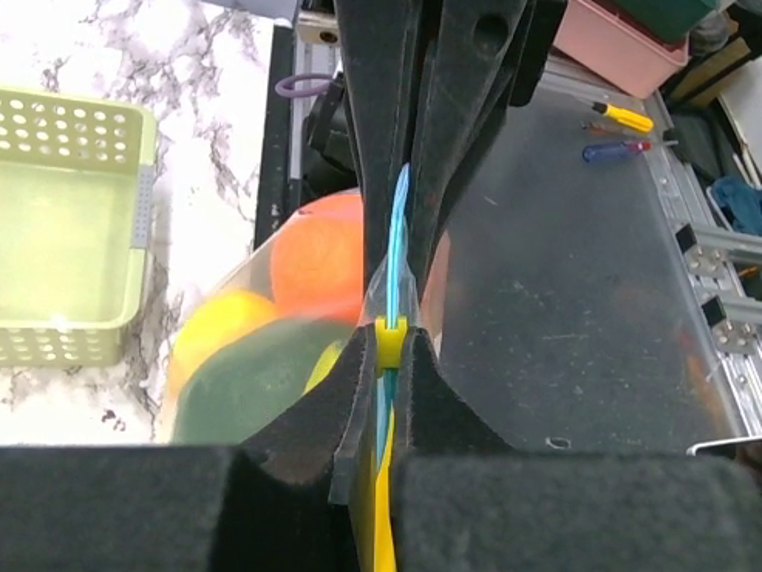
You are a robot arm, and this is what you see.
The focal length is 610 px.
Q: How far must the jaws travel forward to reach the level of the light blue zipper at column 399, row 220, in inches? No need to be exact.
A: It's 1in.
